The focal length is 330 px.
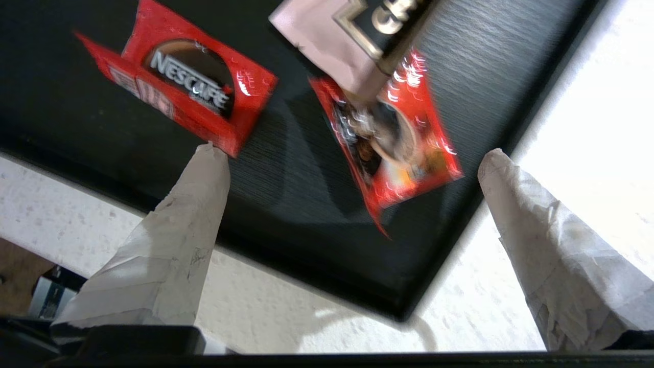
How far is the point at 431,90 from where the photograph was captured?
5.78 inches

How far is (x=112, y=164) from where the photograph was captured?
15.9 centimetres

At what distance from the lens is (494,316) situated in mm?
174

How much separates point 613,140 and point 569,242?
0.353 ft

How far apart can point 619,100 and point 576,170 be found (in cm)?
3.3

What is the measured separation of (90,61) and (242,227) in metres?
0.102

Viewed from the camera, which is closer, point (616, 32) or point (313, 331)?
point (616, 32)

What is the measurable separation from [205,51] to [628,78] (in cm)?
17.9

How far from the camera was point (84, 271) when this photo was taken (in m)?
0.182

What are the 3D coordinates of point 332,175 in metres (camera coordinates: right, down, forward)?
(0.002, -0.005, 0.158)

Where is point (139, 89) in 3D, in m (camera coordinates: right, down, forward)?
(-0.077, -0.039, 0.132)

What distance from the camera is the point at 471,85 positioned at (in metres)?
0.146

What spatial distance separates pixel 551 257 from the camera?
0.250 feet

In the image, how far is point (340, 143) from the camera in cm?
15.0

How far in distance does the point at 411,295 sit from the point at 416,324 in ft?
0.072

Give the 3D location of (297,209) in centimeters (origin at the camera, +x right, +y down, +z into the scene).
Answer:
(-1.5, 1.2, 16.3)

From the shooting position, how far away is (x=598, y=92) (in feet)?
0.465

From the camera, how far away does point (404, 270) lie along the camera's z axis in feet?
0.553

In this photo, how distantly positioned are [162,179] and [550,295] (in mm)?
160
